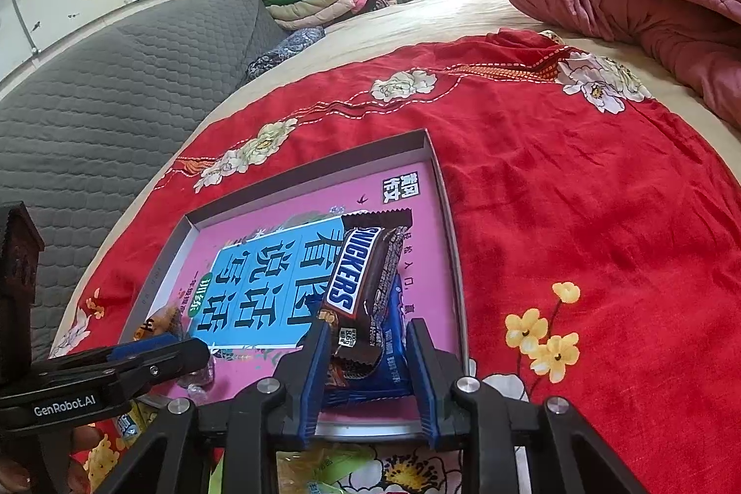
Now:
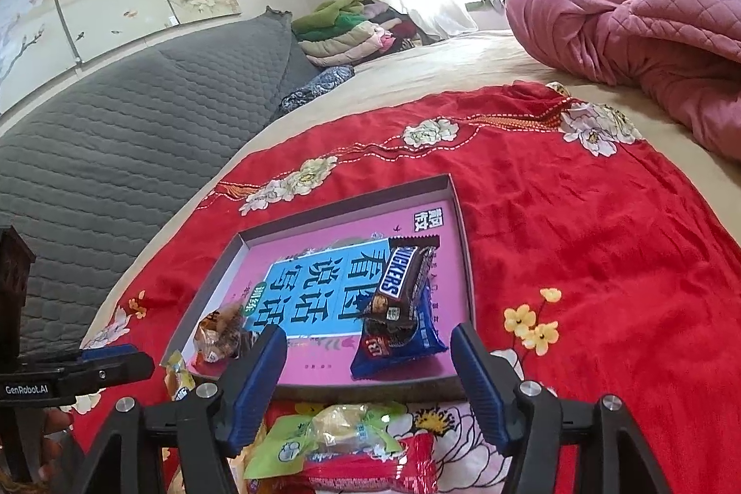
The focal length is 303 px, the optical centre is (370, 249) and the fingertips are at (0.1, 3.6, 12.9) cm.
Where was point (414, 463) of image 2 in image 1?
out of view
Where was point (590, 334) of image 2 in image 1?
[620, 349]
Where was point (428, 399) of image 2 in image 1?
[402, 443]
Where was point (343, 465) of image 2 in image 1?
out of view
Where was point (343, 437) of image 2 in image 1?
out of view
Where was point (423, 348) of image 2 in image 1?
[392, 381]
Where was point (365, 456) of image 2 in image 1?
out of view
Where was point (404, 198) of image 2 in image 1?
[371, 162]
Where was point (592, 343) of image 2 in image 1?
[624, 365]
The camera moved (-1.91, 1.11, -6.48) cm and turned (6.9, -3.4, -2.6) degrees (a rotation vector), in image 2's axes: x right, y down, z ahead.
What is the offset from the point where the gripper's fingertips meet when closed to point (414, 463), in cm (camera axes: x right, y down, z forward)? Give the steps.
Same point in image 1: out of view, so can't triangulate
Estimated depth ≈ 13.8 cm
Right of the camera ≈ 2.5 cm
Down from the camera ≈ 12.0 cm
From the fingertips = (right, down, depth) - fingertips = (2.5, 12.0, 13.8) - (0.1, 3.6, 12.9) = (2.4, 8.4, 0.9) cm
Would closing now pinch that exact spot? no
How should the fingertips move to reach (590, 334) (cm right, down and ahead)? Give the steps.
Same point in image 1: (620, 349)
Lens distortion: too large to triangulate
Estimated depth ≈ 15.1 cm
Right of the camera ≈ 14.1 cm
Down from the camera ≈ 5.4 cm
From the fingertips = (right, down, depth) - fingertips = (14.1, 5.4, 15.1) - (0.1, 3.6, 12.9) = (14.0, 1.8, 2.2) cm
Would closing now pinch that exact spot? no
